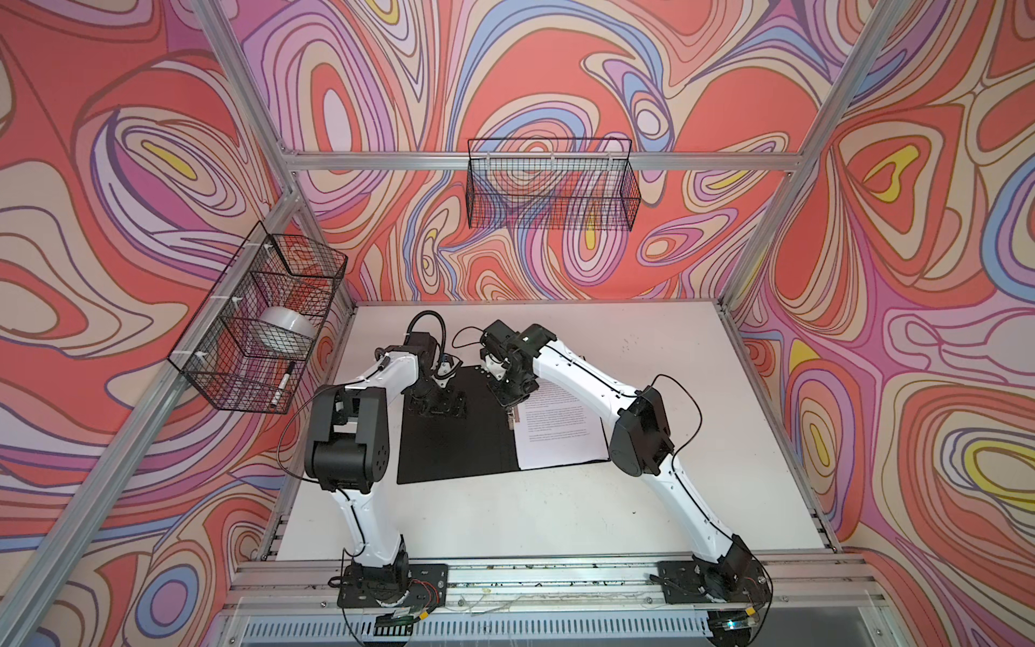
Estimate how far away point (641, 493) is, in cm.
87.3
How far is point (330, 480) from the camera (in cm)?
52.4
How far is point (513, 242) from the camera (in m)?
1.13
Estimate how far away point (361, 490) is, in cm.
53.1
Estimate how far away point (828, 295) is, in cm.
85.9
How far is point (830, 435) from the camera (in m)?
0.86
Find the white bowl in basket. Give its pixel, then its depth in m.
(301, 332), 0.721 m
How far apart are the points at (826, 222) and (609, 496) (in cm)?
76.6
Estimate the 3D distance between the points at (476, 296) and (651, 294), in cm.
56.4
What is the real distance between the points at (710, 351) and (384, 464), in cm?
93.9
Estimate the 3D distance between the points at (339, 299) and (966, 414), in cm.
139.8
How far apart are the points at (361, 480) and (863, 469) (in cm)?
91.7
